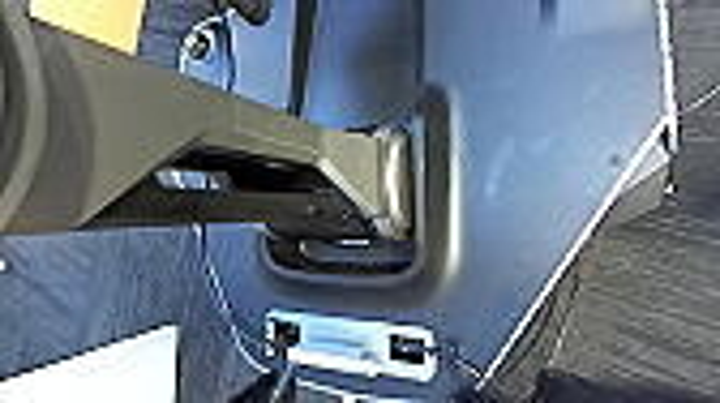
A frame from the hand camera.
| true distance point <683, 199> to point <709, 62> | 171 millimeters |
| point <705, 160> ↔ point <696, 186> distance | 32 millimeters |
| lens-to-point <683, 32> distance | 469 millimeters |
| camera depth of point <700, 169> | 449 millimeters |
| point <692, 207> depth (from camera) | 457 millimeters |
